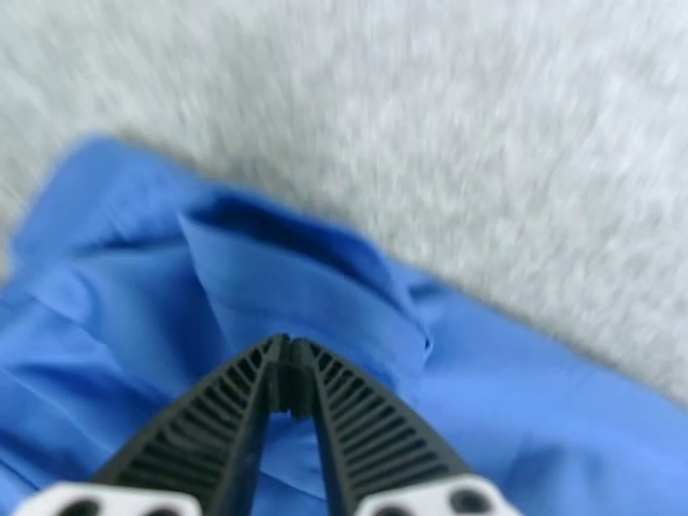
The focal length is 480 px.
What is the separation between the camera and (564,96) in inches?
7.87

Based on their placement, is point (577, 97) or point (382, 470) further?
point (577, 97)

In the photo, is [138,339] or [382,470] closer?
[382,470]

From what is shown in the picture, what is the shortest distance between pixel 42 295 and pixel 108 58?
117mm

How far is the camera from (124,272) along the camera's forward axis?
148 millimetres

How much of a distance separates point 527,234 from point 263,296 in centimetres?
10.2

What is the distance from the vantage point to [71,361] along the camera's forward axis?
0.491 feet

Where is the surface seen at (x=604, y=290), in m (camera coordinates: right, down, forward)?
(0.090, 0.012, 0.174)

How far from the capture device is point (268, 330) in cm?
14.1

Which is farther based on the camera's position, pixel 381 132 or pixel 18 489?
pixel 381 132

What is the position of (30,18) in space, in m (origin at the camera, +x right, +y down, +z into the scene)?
(-0.149, -0.111, 0.223)

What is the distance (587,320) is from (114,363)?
0.16 metres

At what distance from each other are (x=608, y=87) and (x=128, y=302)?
200 mm

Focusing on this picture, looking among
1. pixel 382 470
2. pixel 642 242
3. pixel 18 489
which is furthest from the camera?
pixel 642 242

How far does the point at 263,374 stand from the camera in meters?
0.11

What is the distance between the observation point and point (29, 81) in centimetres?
21.1

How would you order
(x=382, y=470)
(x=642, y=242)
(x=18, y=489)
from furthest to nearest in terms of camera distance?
1. (x=642, y=242)
2. (x=18, y=489)
3. (x=382, y=470)

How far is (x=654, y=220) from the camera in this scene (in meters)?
0.18

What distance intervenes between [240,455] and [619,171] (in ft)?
0.57

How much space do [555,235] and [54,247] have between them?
6.80 inches

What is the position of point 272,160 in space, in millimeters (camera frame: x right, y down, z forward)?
(-32, -39, 194)

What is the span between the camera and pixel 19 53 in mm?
217

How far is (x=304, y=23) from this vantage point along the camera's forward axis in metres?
0.22
